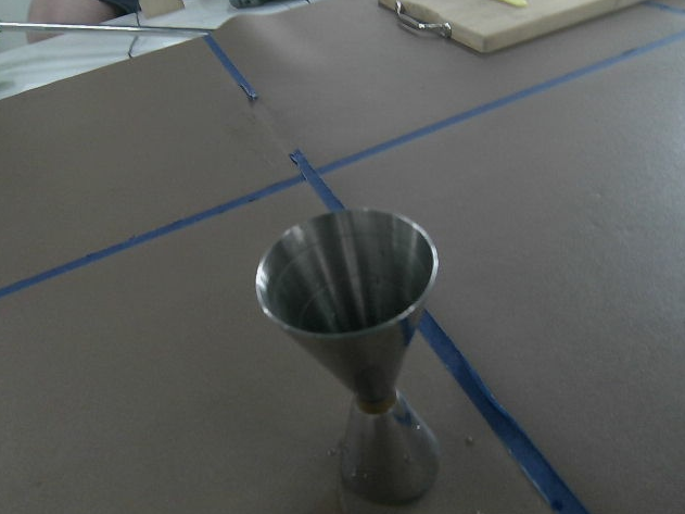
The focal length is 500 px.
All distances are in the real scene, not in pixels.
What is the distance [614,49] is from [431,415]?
39.1 cm

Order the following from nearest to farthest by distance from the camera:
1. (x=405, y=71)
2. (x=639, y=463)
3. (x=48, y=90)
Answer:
(x=639, y=463) < (x=405, y=71) < (x=48, y=90)

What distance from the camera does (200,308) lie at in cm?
29.5

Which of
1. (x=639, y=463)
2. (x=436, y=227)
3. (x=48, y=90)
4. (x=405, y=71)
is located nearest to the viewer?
(x=639, y=463)

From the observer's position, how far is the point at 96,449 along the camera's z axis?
239 millimetres

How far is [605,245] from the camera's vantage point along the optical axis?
0.28 m

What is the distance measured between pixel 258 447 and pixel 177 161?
28.0 centimetres

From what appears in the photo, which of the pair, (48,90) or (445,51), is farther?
(48,90)

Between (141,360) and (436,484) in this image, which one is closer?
(436,484)

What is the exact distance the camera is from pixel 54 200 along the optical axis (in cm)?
41.5

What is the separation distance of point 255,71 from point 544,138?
12.59 inches

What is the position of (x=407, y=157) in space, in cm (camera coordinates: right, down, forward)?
(4.8, -7.4, 37.4)

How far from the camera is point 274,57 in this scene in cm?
56.3

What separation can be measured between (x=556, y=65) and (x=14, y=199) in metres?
0.48

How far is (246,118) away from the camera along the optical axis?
0.46 meters

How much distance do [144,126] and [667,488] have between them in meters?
0.48

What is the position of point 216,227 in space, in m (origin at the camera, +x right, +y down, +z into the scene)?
(-0.087, -0.020, 0.350)

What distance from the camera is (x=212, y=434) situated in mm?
234

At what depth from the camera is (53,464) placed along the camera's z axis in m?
0.24

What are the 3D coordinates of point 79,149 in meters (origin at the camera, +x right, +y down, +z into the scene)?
(-0.247, -0.101, 0.476)

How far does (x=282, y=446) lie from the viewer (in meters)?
0.22

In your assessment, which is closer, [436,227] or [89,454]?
[89,454]

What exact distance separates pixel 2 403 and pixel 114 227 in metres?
0.14
